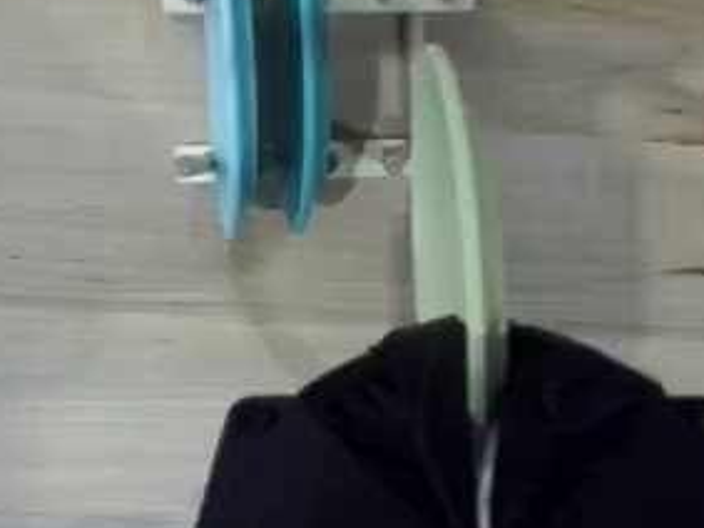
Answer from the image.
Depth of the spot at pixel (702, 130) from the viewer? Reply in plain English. About 40.2 centimeters.
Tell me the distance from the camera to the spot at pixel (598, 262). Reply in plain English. I'd estimate 41.2 centimeters.
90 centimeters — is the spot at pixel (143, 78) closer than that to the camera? Yes
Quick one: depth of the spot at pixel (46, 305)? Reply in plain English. Approximately 41.0 centimeters.
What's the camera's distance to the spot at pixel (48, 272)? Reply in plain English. Somewhere near 40.8 centimeters.
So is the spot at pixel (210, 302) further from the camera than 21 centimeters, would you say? Yes
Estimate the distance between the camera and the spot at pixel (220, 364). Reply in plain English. The depth is 41.6 centimeters.
